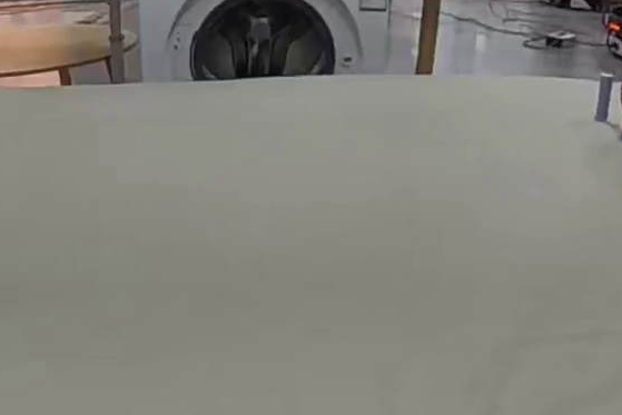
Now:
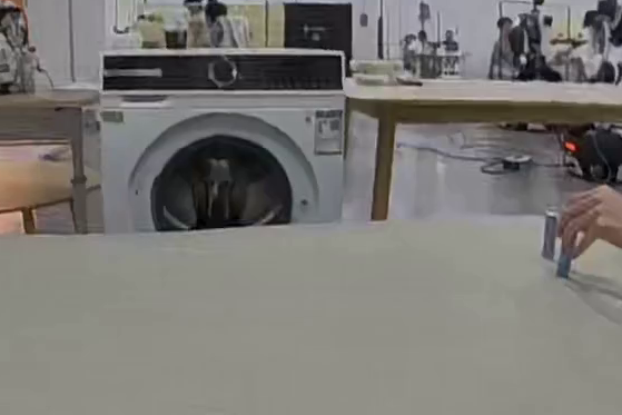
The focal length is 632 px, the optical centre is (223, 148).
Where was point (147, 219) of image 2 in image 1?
[186, 74]
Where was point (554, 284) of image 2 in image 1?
[612, 147]
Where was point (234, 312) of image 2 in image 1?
[279, 157]
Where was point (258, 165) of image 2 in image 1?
[301, 21]
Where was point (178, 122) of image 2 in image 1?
out of view
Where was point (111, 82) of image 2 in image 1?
out of view
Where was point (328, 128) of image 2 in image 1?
out of view
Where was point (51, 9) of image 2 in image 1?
out of view
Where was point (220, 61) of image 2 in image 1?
out of view
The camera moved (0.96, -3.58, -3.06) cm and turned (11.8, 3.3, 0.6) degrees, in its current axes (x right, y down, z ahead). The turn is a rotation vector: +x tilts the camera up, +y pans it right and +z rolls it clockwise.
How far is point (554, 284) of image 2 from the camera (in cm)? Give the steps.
Same point in image 1: (612, 147)
Lens distortion: too large to triangulate
Estimated depth: about 73.8 cm
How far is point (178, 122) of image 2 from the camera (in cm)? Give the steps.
Same point in image 1: out of view, so can't triangulate
Estimated depth: about 149.1 cm
